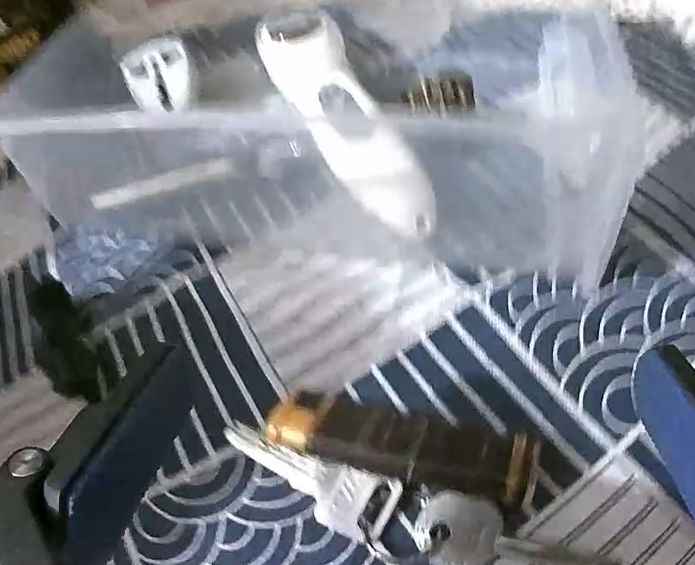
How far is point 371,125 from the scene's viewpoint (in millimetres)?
136

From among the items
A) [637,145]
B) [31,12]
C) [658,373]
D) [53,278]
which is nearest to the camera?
[658,373]

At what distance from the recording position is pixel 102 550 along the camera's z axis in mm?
73

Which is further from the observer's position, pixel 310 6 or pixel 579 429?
pixel 310 6

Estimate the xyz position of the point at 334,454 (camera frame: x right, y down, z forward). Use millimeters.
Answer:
(-5, 49, 146)

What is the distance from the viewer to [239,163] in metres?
0.17

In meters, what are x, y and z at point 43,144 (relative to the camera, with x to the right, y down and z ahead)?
(-0.125, -0.050, 0.183)

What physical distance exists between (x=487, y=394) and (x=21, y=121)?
0.653 feet

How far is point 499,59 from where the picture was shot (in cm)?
25.7

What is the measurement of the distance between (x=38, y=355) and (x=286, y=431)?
128 millimetres

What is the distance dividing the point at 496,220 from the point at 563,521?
3.76 inches

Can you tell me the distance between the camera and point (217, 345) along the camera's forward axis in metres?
0.19

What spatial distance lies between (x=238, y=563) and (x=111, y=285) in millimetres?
128

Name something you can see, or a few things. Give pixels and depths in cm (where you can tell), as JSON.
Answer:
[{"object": "metal pen", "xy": [161, 185], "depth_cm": 18.7}, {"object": "white plug adapter", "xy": [156, 74], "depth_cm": 23.9}, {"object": "clear plastic box", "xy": [596, 115]}]

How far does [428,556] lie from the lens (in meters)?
0.14

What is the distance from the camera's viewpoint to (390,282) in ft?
0.63

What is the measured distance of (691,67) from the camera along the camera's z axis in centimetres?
23.0

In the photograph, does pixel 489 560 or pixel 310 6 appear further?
pixel 310 6
